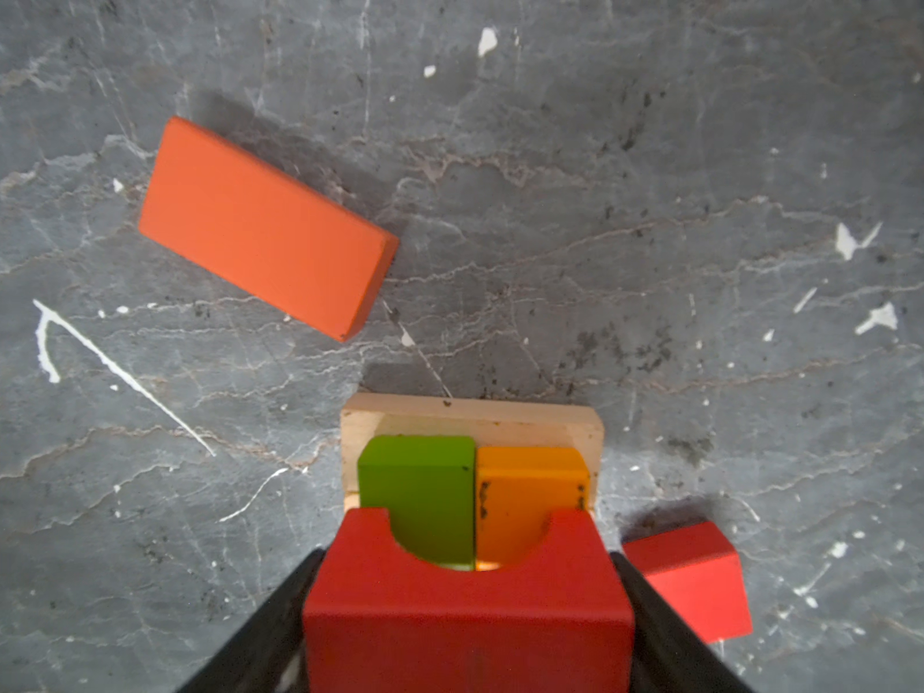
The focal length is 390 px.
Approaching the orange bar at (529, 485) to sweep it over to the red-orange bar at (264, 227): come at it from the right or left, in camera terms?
Right

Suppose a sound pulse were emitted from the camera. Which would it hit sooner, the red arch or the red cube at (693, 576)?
The red arch

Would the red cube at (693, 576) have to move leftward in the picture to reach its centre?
Yes

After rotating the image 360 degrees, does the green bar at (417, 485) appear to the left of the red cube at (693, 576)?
Yes

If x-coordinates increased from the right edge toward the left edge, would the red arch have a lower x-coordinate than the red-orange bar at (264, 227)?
Yes

